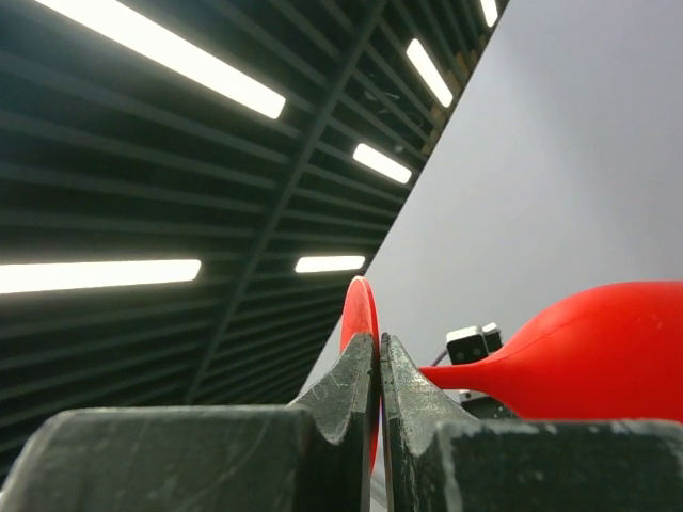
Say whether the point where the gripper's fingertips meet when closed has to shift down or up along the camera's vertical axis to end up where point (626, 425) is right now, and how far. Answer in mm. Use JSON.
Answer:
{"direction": "up", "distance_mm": 16}

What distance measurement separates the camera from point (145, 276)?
2068 millimetres

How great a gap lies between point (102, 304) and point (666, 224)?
206.0 cm

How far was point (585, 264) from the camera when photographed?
0.769m

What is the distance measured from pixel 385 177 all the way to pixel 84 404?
7.957ft

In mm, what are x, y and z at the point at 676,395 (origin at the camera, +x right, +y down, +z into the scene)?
(117, 49, 150)

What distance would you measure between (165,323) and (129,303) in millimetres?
311

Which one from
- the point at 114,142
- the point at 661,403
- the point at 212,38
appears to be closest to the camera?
the point at 661,403

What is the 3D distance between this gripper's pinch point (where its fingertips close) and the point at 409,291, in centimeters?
78.6

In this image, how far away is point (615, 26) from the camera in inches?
28.70

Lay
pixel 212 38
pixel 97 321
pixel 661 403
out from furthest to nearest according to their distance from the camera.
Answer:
pixel 97 321, pixel 212 38, pixel 661 403

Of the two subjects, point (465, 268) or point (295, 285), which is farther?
point (295, 285)

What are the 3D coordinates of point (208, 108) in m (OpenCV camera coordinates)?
(-0.530, -0.594, 1.924)

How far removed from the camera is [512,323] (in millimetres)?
832

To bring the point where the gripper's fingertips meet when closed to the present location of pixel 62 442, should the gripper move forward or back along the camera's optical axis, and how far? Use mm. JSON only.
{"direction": "back", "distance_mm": 113}

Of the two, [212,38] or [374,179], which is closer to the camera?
[212,38]

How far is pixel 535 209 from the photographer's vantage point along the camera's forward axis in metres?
0.804

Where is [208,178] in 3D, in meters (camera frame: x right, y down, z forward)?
(-0.589, -0.345, 2.140)

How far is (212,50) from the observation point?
176.9cm

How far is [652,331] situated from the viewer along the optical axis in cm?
15.6

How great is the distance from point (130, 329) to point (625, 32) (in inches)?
87.38

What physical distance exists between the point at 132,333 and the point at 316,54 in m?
1.571

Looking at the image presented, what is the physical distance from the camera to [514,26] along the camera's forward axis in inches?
31.66

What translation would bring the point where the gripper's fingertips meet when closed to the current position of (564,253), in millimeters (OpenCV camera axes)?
(381, -33, 637)

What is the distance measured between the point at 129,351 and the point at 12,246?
865 mm

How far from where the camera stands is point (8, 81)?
4.445 feet

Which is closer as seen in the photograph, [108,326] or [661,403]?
[661,403]
